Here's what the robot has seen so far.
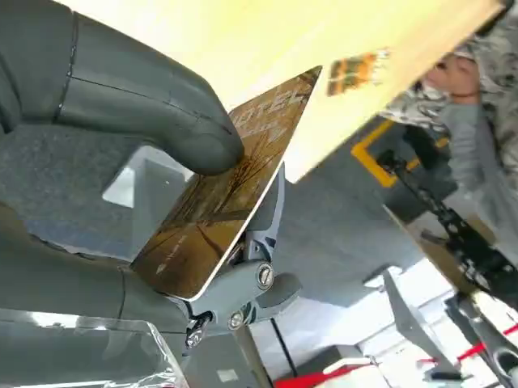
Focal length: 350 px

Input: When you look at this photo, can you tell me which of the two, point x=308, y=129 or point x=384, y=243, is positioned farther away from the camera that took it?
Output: point x=384, y=243
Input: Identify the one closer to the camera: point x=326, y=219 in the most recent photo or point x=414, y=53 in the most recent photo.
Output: point x=414, y=53 in the most recent photo
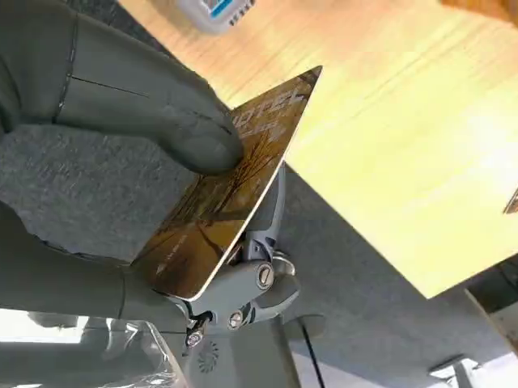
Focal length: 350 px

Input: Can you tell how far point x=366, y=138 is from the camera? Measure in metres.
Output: 0.30 metres
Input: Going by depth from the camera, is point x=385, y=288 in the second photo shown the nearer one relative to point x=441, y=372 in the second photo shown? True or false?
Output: true
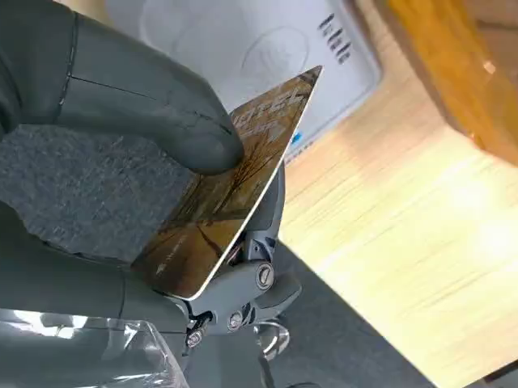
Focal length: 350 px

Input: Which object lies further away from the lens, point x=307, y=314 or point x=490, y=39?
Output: point x=307, y=314
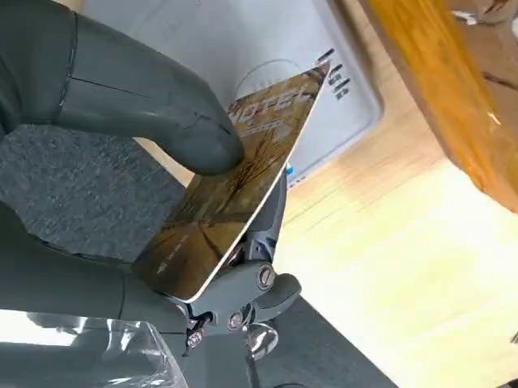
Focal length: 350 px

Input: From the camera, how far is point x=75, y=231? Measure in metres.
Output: 1.09 metres
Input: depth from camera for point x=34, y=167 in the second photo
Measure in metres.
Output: 1.06 metres
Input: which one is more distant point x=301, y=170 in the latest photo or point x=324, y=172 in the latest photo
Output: point x=324, y=172 in the latest photo
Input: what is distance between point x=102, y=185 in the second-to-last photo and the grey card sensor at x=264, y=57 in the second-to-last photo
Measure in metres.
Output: 0.99 metres
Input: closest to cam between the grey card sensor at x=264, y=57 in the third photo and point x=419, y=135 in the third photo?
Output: the grey card sensor at x=264, y=57 in the third photo
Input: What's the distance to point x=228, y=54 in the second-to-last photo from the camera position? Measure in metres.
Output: 0.16 metres
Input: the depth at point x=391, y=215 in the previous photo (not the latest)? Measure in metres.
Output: 0.28 metres
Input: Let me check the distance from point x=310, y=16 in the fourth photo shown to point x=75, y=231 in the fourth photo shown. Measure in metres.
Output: 1.15 metres
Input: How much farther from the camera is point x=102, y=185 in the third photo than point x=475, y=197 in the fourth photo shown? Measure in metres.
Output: 0.76 metres
